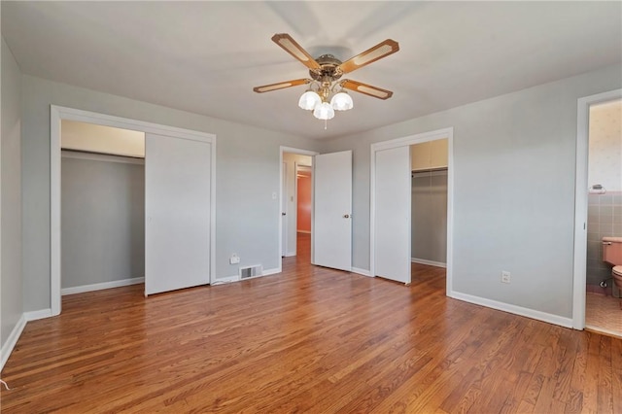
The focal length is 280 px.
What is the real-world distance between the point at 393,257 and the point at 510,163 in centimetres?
189

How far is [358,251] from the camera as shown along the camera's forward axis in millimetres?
4578

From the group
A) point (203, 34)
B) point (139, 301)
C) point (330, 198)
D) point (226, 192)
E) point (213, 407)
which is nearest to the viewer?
point (213, 407)

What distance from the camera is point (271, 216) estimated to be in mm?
4504

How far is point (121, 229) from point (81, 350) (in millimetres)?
2010

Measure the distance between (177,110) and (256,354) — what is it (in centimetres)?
305

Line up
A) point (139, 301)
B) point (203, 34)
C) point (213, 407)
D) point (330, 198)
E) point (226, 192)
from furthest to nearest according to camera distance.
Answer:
1. point (330, 198)
2. point (226, 192)
3. point (139, 301)
4. point (203, 34)
5. point (213, 407)

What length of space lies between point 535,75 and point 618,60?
53cm

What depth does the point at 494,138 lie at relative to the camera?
121 inches

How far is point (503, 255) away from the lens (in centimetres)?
300

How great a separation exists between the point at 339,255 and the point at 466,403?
10.5 feet

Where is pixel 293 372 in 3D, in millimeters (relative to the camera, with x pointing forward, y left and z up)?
(1859, 114, -1110)

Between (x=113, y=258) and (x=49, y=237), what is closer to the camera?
(x=49, y=237)

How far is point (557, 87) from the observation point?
2639 millimetres

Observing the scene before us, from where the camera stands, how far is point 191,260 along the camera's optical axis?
12.1 feet

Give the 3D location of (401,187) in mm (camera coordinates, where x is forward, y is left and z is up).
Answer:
(3957, -1295, 284)

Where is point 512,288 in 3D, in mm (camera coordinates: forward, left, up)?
(2926, -2125, -855)

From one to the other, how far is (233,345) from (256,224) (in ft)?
7.49

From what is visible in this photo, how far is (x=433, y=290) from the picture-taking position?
144 inches

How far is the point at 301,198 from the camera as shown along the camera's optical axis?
32.6 feet

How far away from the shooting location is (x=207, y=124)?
3.81 meters

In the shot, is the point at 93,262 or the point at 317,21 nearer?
the point at 317,21
